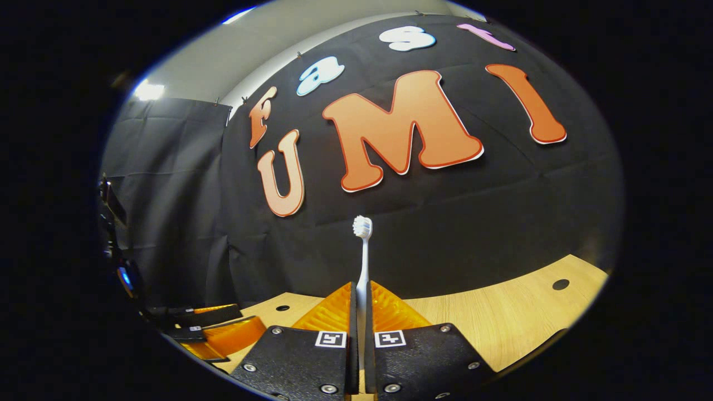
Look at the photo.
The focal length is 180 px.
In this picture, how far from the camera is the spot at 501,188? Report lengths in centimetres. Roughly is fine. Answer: 29 centimetres
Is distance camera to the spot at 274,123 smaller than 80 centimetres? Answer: Yes
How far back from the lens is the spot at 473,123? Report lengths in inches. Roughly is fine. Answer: 11 inches
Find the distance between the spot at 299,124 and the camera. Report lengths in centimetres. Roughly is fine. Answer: 52 centimetres
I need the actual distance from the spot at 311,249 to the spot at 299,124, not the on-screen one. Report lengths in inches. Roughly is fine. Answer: 19 inches
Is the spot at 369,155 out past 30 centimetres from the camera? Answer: Yes
